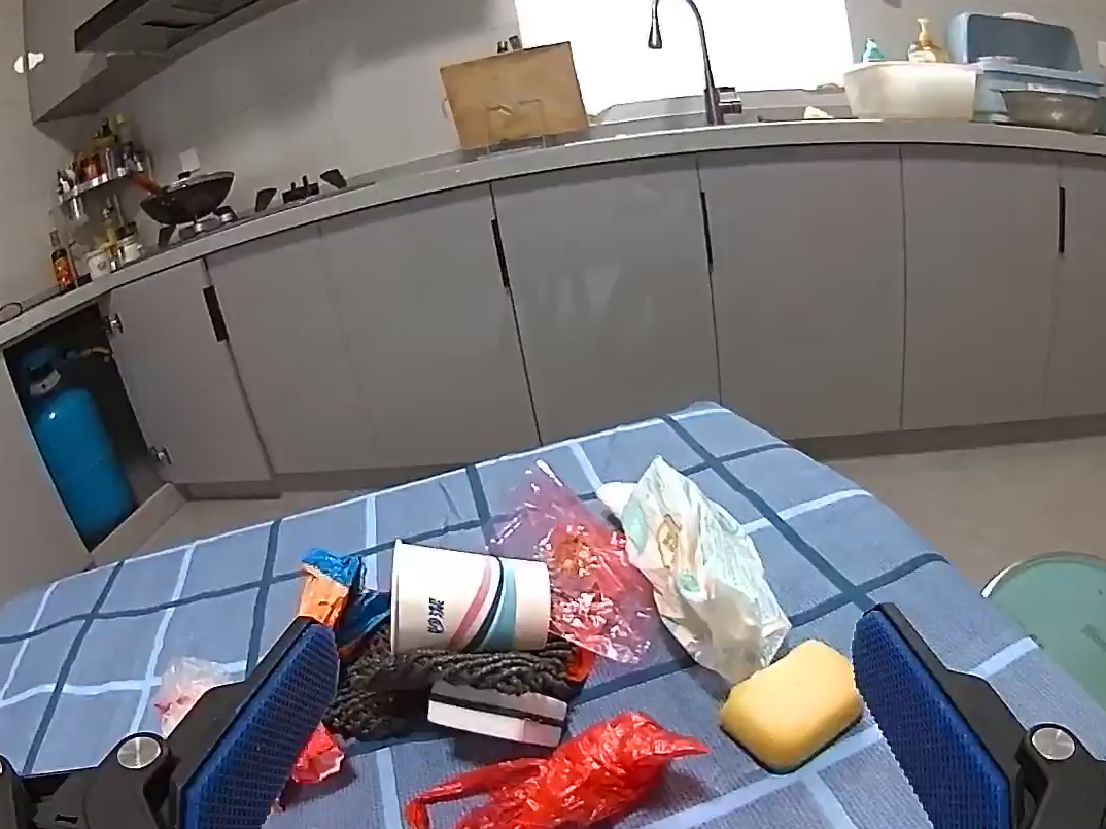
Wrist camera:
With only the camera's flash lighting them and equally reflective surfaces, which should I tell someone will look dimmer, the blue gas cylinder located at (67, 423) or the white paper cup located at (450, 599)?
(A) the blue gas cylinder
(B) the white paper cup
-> (A)
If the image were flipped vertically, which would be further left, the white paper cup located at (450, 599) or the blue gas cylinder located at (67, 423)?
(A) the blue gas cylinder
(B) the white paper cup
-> (A)
